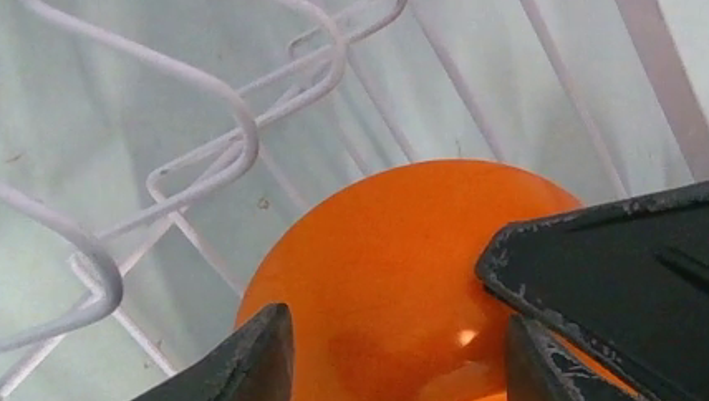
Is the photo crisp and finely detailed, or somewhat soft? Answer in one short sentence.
The photo is somewhat soft, with little fine detail.
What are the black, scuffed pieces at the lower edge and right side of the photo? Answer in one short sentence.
They are the fingers of the gripper.
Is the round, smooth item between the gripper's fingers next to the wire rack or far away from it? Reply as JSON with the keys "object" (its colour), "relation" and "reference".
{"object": "orange item", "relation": "next to", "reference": "wire rack"}
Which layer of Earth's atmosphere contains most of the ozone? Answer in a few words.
The stratosphere
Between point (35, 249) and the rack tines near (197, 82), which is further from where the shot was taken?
The rack tines near (197, 82).
